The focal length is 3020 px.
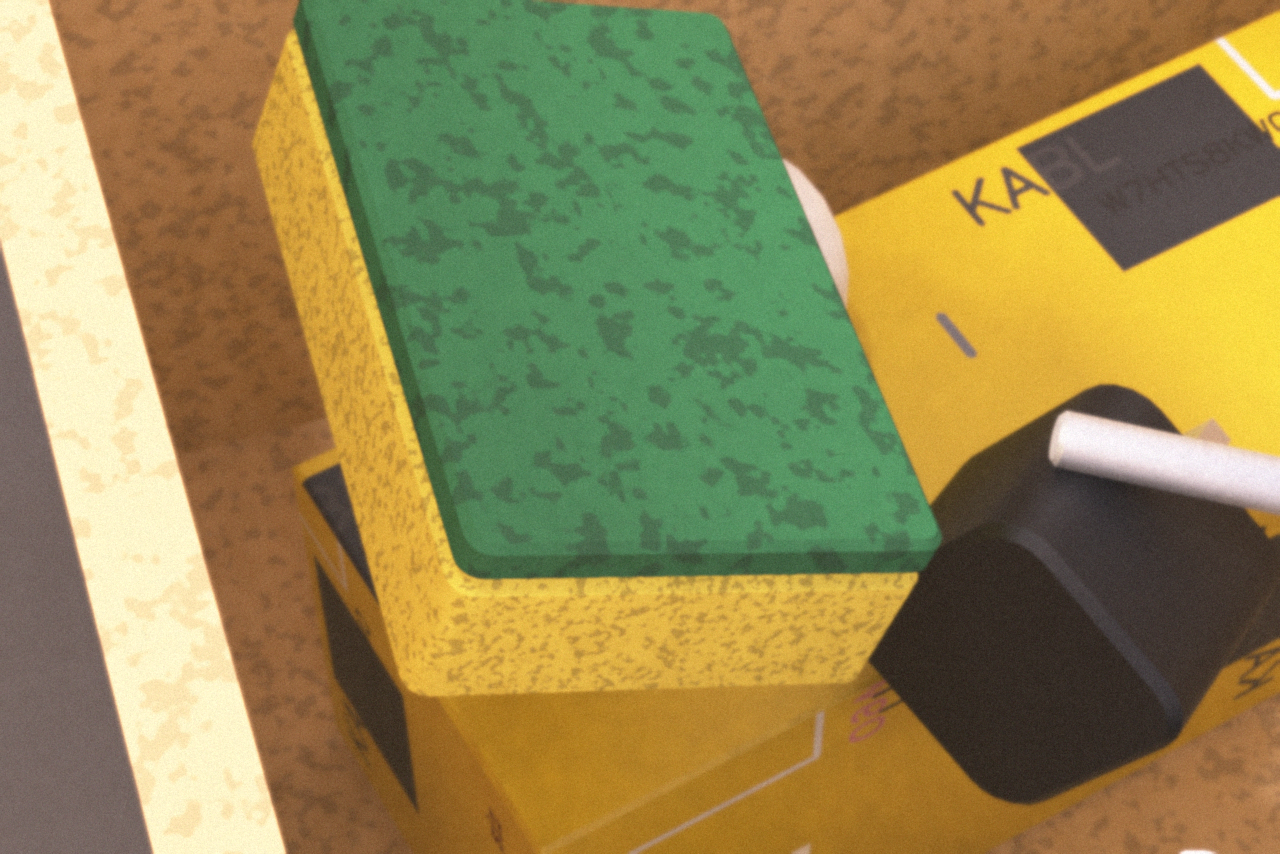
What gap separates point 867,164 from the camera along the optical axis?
0.520m

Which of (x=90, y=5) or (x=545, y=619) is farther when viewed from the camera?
(x=90, y=5)

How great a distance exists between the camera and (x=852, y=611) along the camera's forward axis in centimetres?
34.3

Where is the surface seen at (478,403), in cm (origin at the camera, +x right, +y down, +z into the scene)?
(-1.8, -0.3, 32.9)

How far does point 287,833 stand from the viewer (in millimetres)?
480

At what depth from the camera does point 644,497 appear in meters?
0.327

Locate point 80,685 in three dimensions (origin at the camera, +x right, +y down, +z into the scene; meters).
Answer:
(-0.093, 0.043, 0.500)

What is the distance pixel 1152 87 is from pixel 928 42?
43 millimetres

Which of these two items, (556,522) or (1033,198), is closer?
(556,522)

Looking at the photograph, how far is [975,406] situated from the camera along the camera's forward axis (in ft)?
1.433

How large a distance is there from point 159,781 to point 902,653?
0.167 m

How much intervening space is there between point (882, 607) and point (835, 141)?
0.594 feet

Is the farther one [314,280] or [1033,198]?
[1033,198]

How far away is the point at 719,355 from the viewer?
347 millimetres

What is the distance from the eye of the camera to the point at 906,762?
43.5cm

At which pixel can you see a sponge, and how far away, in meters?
(581,352), 0.339 meters

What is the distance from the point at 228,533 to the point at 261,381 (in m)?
0.027

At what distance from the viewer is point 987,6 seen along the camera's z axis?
0.496 metres
